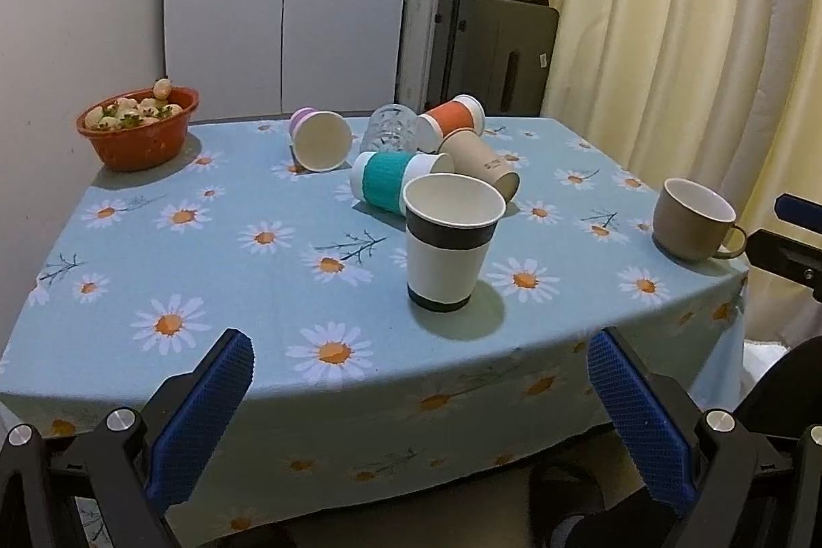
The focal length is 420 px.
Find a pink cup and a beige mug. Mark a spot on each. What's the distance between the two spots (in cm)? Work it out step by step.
Pink cup: at (320, 140), depth ~ 49.1 cm
Beige mug: at (695, 221), depth ~ 38.7 cm
Gap across the image ~ 43.0 cm
Depth gap = 49.1 - 38.7 = 10.4 cm
Total distance = sqrt(gap across the image**2 + depth gap**2) = sqrt(43.0**2 + 10.4**2) = 44.2 cm
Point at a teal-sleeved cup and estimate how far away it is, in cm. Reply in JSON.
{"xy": [391, 180], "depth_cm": 40.6}
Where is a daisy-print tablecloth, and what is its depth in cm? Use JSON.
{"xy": [259, 278], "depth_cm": 33.3}
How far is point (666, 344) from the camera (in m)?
0.392
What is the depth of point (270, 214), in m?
0.416
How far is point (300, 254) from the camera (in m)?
0.368
